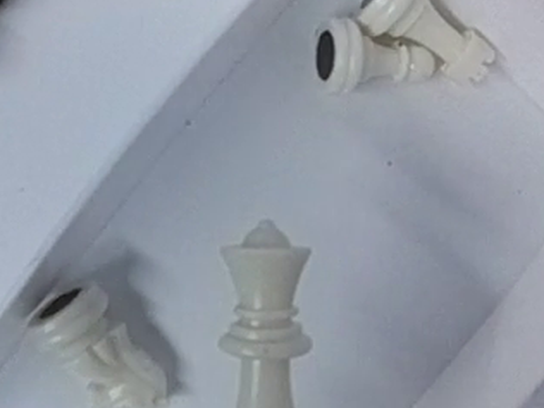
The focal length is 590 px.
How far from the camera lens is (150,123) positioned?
96 millimetres

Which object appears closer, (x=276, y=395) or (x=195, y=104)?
(x=276, y=395)

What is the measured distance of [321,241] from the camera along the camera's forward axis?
0.122 m

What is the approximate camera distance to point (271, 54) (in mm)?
121

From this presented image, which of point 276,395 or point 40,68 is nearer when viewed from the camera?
point 276,395

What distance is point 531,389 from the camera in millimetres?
94

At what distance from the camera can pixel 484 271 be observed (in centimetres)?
12.4

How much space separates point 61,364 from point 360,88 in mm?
87

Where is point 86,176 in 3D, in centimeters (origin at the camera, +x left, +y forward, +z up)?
(3.8, 11.8, 0.6)

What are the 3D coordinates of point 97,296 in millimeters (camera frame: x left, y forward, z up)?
(34, 110, -18)

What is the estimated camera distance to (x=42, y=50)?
0.117 meters

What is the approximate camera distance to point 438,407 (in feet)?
0.380

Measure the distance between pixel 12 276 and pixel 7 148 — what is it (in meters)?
0.027

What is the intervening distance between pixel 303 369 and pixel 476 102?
0.227 feet

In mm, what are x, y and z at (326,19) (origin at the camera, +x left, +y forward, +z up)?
(-11, 111, 36)

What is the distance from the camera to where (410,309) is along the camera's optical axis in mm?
123

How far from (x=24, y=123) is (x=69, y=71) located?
0.015 metres

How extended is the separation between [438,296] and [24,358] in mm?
92

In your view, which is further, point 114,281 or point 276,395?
point 114,281

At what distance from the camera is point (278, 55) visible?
121mm

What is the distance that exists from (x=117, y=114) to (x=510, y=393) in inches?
3.72
